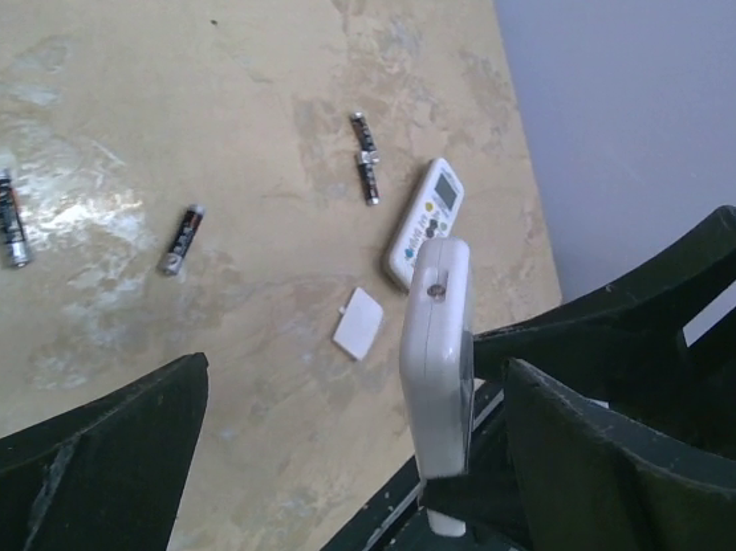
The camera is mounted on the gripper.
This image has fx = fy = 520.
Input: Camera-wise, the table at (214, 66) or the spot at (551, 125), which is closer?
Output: table at (214, 66)
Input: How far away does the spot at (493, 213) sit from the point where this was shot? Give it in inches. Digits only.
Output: 22.8
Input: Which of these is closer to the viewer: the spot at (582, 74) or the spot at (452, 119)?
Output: spot at (452, 119)
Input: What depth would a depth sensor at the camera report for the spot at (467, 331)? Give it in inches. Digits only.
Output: 6.8
